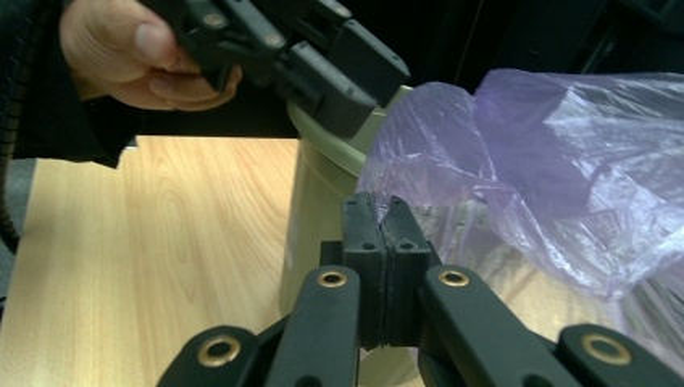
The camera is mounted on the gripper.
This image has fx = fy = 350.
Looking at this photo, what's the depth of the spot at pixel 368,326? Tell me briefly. Close to 7.8 centimetres.
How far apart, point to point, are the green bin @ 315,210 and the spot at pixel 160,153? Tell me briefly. Straight line: 36.0 centimetres.
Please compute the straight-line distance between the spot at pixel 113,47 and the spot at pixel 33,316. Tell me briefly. 22.2 centimetres or so.
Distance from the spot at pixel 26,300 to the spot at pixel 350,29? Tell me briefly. 31.2 centimetres
